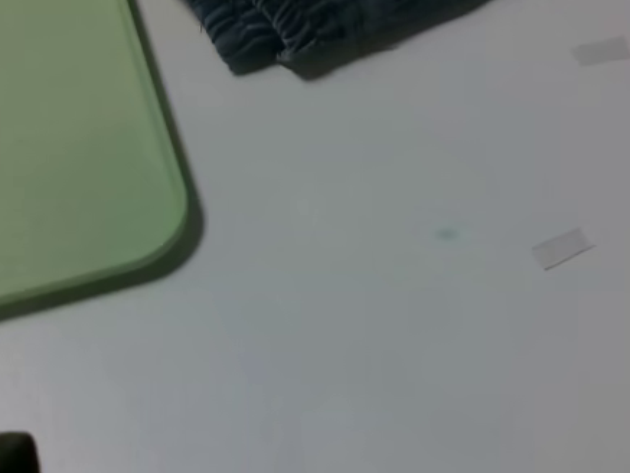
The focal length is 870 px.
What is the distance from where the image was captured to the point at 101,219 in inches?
15.84

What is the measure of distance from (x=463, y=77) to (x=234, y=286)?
165 mm

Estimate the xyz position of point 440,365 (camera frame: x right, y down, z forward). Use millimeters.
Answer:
(53, 54, 368)

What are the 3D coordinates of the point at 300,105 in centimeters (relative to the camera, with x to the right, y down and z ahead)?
(-0.7, -6.5, 44.2)

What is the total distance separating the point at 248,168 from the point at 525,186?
0.131 metres

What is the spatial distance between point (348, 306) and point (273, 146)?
0.310ft

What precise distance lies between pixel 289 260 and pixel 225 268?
0.094 ft

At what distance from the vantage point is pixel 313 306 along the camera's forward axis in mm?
382

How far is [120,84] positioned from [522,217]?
0.687 ft

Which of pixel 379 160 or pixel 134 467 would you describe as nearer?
pixel 134 467

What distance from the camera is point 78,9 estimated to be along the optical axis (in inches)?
18.63

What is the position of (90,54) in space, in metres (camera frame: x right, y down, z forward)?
(-0.116, -0.094, 0.456)

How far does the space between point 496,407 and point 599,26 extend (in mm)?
227

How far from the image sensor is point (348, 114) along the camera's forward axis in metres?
0.435

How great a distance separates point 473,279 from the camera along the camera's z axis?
39.1cm

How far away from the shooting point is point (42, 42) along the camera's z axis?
1.509 ft

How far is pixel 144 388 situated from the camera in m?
0.360

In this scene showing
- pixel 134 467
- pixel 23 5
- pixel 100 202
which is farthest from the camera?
pixel 23 5

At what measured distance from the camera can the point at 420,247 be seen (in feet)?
1.305

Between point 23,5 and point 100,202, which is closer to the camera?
point 100,202

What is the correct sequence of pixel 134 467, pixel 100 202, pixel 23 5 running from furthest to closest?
pixel 23 5, pixel 100 202, pixel 134 467

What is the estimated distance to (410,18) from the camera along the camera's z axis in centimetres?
46.2

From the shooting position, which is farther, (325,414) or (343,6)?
(343,6)
